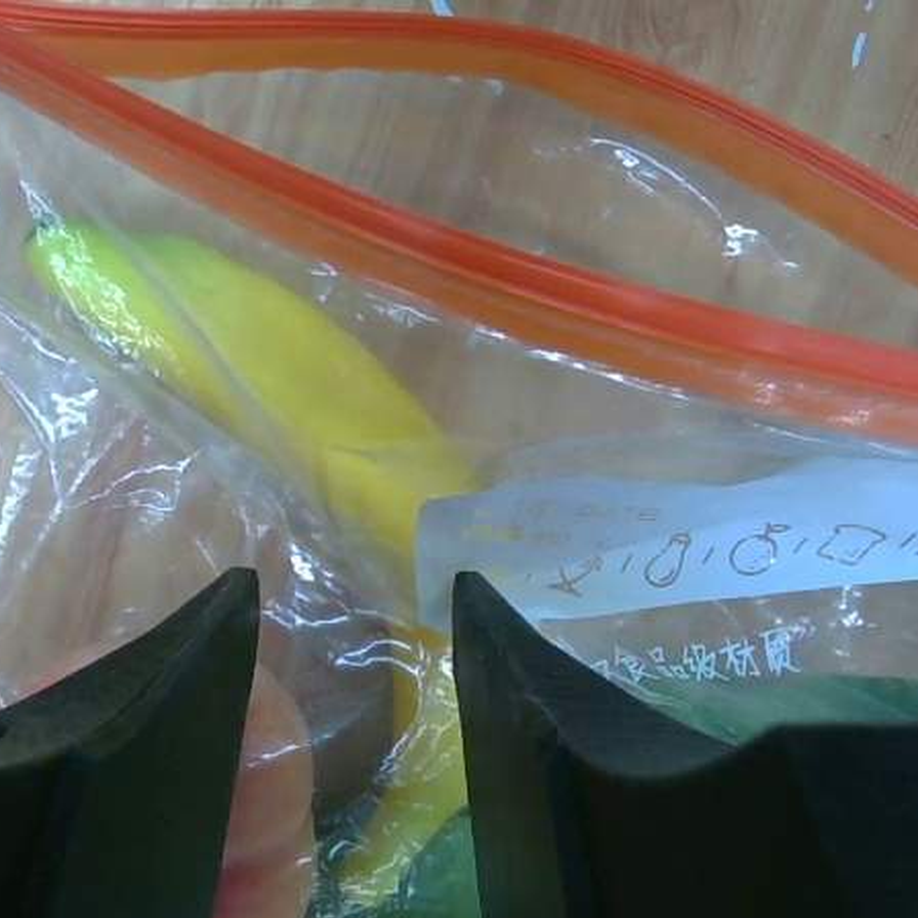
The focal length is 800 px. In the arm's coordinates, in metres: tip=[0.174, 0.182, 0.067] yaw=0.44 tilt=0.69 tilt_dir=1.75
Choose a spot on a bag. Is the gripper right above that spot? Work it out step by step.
Bag: at (537, 367)
Where the gripper would land: (325, 539)
Error right in the image ≈ 0.059 m
Error up in the image ≈ 0.038 m
Image right, in the arm's axes = (cos(yaw), sin(yaw)) = (cos(0.44), sin(0.44)) = (0.905, 0.426)
Image up, in the arm's axes = (-sin(yaw), cos(yaw)) = (-0.426, 0.905)
Move = error right × image right + error up × image up = 0.059 × (0.905, 0.426) + 0.038 × (-0.426, 0.905) = (0.037, 0.060) m
Goal = tip + move = (0.174, 0.182) + (0.037, 0.060) = (0.211, 0.242) m
Distance to move = √(0.037² + 0.060²) = 0.070 m
Lined up (within 0.02 m)? 0.070 ≥ 0.02, so no
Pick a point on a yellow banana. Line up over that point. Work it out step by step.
Yellow banana: at (236, 343)
Where the gripper would land: (325, 539)
Error right in the image ≈ -0.019 m
Error up in the image ≈ 0.045 m
Image right, in the arm's axes = (cos(yaw), sin(yaw)) = (cos(0.44), sin(0.44)) = (0.905, 0.426)
Image up, in the arm's axes = (-sin(yaw), cos(yaw)) = (-0.426, 0.905)
Move = error right × image right + error up × image up = -0.019 × (0.905, 0.426) + 0.045 × (-0.426, 0.905) = (-0.036, 0.033) m
Goal = tip + move = (0.174, 0.182) + (-0.036, 0.033) = (0.138, 0.215) m
Distance to move = √((-0.036)² + 0.033²) = 0.049 m
Lined up before moving (within 0.02 m)? 0.049 ≥ 0.02, so no
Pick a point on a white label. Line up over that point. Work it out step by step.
White label: at (572, 548)
Where the gripper would land: (325, 539)
Error right in the image ≈ 0.042 m
Error up in the image ≈ 0.007 m
Image right, in the arm's axes = (cos(yaw), sin(yaw)) = (cos(0.44), sin(0.44)) = (0.905, 0.426)
Image up, in the arm's axes = (-sin(yaw), cos(yaw)) = (-0.426, 0.905)
Move = error right × image right + error up × image up = 0.042 × (0.905, 0.426) + 0.007 × (-0.426, 0.905) = (0.035, 0.024) m
Goal = tip + move = (0.174, 0.182) + (0.035, 0.024) = (0.209, 0.206) m
Distance to move = √(0.035² + 0.024²) = 0.042 m
Lined up before moving (within 0.02 m)? 0.042 ≥ 0.02, so no
